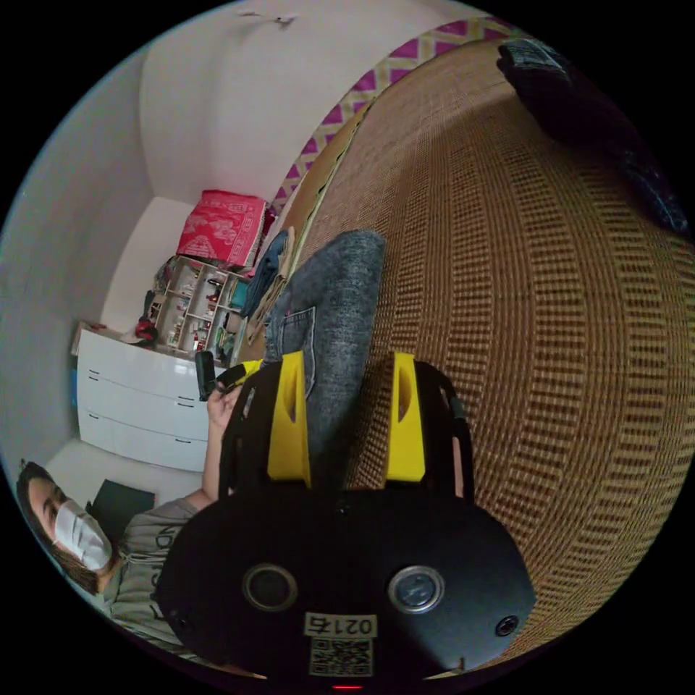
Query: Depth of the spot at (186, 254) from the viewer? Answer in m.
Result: Approximately 1.905 m.
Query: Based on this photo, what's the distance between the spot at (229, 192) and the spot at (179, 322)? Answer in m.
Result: Approximately 1.841 m.
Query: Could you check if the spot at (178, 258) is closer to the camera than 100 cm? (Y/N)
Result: N.
